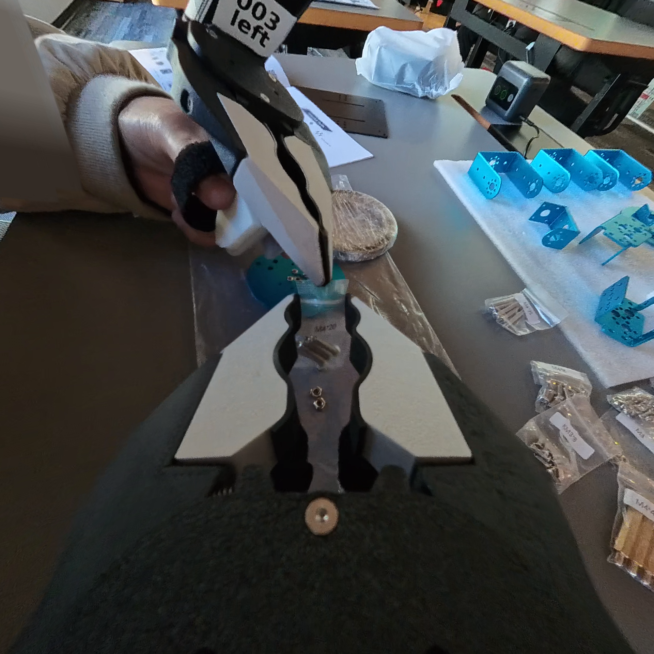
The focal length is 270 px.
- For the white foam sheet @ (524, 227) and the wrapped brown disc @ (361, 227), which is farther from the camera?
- The white foam sheet is further.
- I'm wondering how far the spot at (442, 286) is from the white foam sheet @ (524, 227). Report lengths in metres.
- That's roughly 0.148 metres.
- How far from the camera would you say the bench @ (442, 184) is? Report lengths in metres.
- Looks like 0.340 metres.
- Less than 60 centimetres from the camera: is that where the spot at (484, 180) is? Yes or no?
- yes
